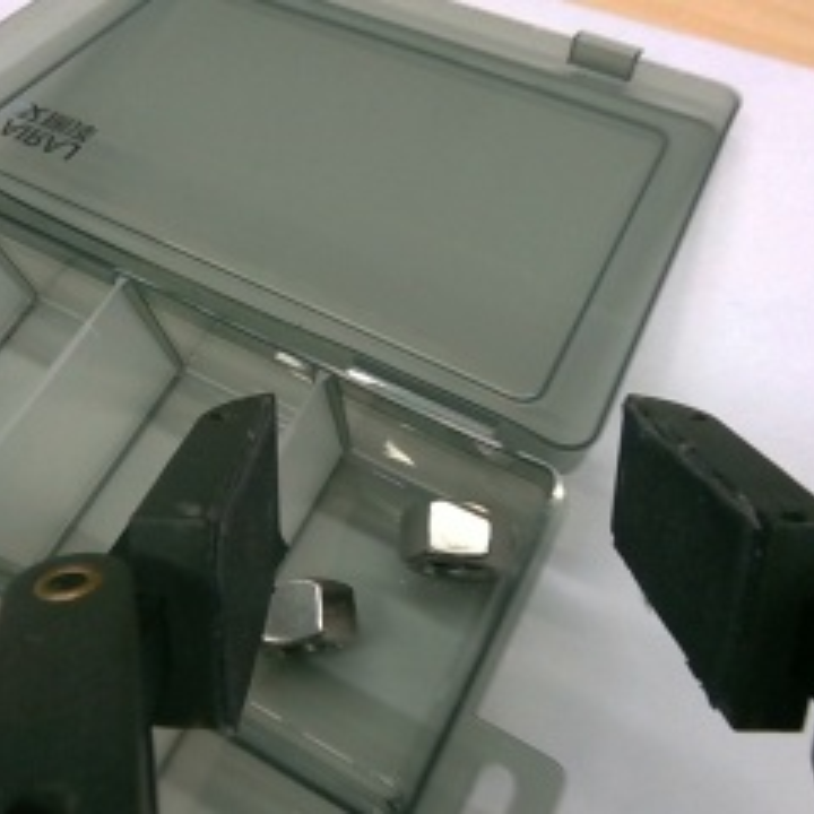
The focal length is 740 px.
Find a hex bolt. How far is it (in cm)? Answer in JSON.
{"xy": [313, 602], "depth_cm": 14.0}
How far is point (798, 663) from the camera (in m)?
0.07
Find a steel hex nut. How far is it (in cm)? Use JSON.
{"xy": [452, 544], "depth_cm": 14.8}
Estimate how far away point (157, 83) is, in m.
0.22
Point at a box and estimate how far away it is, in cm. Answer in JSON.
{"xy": [205, 201], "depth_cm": 20.2}
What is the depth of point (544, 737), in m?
0.15
